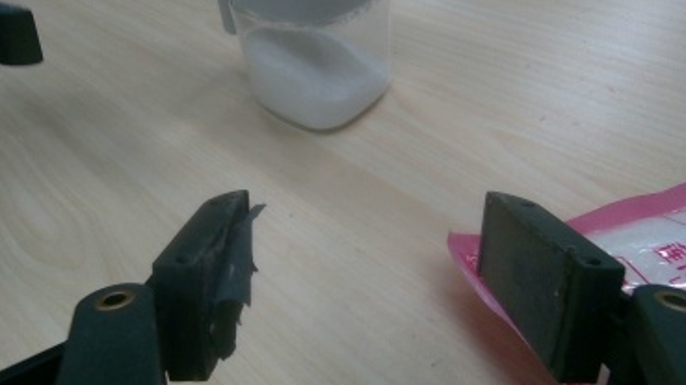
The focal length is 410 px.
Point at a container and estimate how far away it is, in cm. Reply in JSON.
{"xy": [305, 13], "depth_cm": 17.7}
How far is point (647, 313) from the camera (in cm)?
6.2
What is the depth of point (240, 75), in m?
0.28
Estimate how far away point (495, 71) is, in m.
0.26
